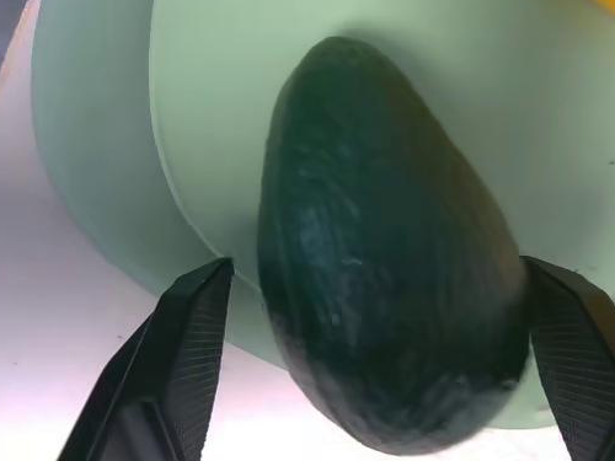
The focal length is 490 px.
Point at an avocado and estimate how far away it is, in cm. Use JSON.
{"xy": [395, 282], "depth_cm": 9.1}
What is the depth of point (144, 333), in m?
0.09
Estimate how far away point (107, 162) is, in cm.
13.5
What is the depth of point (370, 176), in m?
0.09
